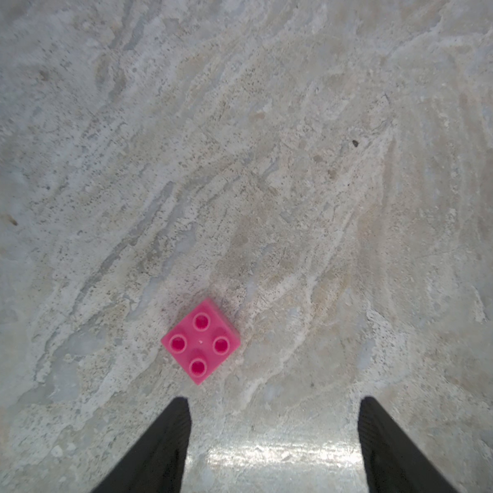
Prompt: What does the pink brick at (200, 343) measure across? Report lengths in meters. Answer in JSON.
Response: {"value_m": 0.034}

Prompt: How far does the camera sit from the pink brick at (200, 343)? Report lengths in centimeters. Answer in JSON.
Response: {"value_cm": 15.3}

